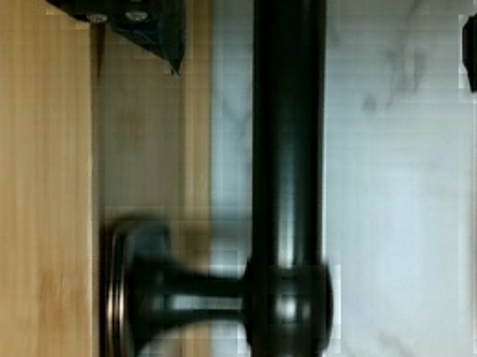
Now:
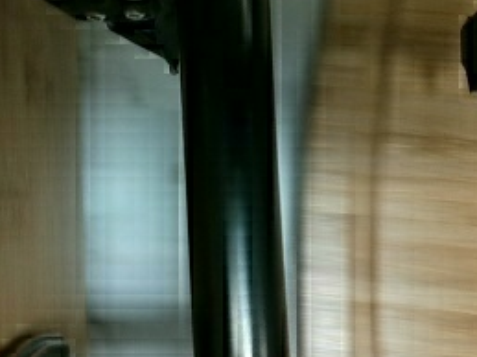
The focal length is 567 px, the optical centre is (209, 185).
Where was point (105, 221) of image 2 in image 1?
hidden
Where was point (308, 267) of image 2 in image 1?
out of view
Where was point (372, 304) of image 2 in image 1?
out of view
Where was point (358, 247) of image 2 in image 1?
out of view
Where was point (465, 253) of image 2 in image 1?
out of view
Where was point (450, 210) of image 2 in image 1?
out of view
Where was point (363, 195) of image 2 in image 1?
out of view
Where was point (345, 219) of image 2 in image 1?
out of view
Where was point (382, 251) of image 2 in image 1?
out of view
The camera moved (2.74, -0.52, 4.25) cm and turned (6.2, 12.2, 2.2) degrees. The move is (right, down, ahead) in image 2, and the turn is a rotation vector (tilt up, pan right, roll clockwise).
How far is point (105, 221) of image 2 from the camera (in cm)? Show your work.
Match in image 1: hidden, so can't triangulate
Estimated depth ≈ 21.4 cm
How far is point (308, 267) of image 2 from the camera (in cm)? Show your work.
Match in image 1: out of view, so can't triangulate
Estimated depth ≈ 19.4 cm
